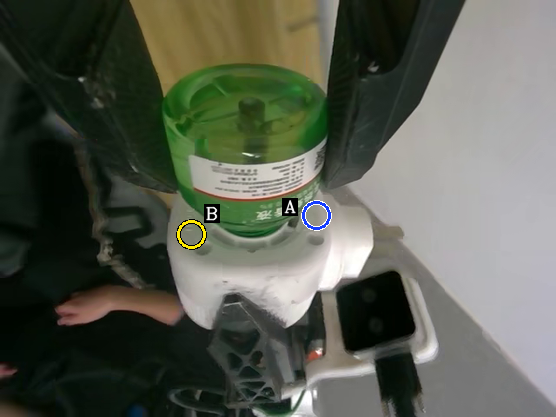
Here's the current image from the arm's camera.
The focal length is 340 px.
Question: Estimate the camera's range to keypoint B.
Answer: 10.5 cm.

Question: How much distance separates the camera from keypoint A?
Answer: 11.4 cm.

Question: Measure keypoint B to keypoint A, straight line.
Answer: 4.1 cm.

